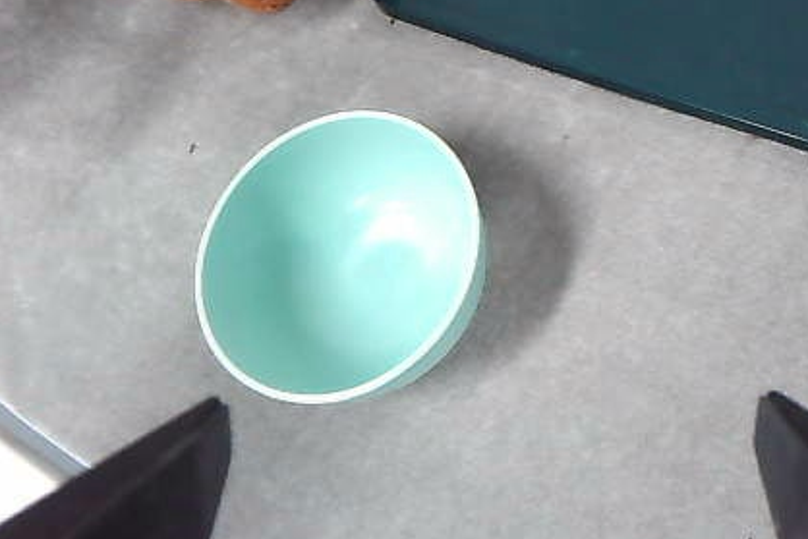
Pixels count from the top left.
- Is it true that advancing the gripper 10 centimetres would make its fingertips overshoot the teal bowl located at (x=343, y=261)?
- No.
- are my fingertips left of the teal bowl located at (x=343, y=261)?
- No.
